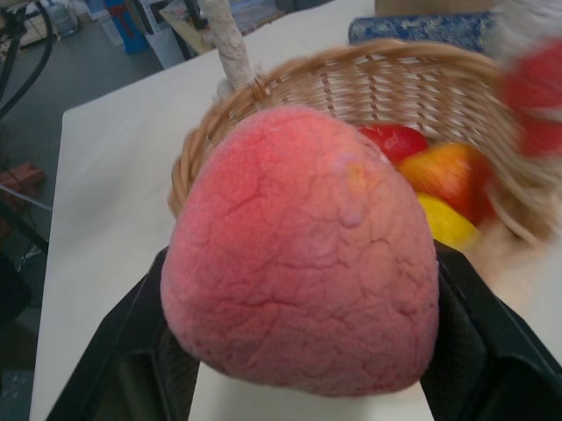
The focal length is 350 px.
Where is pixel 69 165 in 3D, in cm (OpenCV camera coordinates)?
(-25.9, -5.6, 43.6)

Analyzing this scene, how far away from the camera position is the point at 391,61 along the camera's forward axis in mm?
229

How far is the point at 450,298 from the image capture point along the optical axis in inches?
2.52

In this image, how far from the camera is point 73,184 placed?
0.403m

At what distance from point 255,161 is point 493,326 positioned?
0.159 feet

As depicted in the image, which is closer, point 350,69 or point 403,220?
point 403,220

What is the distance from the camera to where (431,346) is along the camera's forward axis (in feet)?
0.209

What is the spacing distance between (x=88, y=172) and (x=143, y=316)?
16.09 inches

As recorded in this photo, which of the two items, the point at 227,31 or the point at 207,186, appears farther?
the point at 227,31

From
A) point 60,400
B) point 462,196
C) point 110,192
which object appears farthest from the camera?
point 110,192

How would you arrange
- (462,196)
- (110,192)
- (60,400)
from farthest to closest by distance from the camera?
(110,192)
(462,196)
(60,400)

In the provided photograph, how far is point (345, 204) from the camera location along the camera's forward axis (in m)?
0.057

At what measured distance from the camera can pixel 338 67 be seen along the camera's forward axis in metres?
0.235

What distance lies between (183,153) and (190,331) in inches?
5.97

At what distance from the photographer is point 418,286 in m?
0.061

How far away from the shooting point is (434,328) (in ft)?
0.209

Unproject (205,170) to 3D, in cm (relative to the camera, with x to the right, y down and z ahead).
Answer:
(-1.3, -0.7, 6.6)

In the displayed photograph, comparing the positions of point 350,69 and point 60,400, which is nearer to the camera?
point 60,400

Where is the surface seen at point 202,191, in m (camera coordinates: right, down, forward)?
(-0.013, -0.003, 0.063)

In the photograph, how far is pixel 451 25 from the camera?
38.8 cm

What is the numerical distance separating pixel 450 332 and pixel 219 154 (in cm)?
5.4

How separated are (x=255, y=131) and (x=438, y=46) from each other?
20.3 cm
